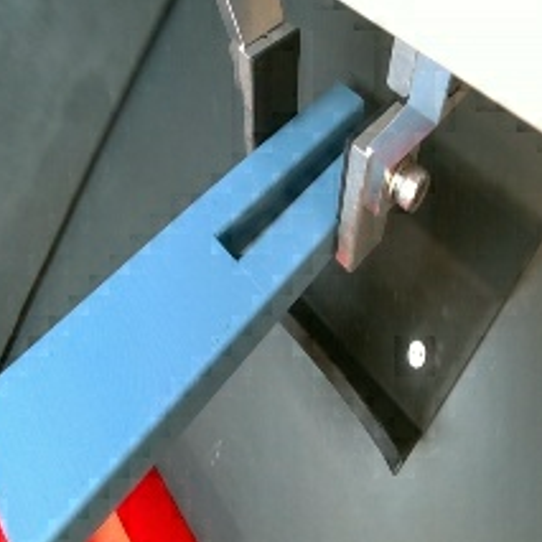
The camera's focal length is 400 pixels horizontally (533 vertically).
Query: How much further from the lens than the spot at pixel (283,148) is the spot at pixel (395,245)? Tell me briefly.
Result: Looks like 3.3 in.
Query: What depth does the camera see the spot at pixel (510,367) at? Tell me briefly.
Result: Roughly 8.3 in from the viewpoint.
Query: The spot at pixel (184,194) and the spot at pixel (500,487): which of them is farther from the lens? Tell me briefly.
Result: That's the spot at pixel (184,194).
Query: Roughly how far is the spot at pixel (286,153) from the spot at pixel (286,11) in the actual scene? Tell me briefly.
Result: Looks like 7.5 in.
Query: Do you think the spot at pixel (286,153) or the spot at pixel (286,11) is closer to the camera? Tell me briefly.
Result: That would be the spot at pixel (286,153).
